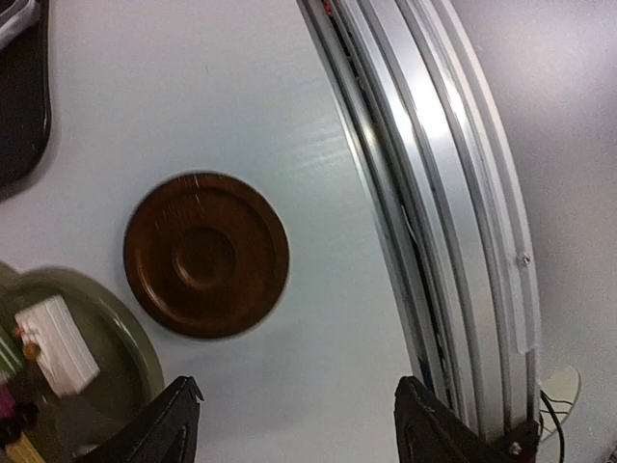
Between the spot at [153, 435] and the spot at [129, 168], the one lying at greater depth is the spot at [129, 168].
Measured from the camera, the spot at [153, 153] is 7.9 in away.
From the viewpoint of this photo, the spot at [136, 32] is 7.5 in away.
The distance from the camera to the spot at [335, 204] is 8.4 in.
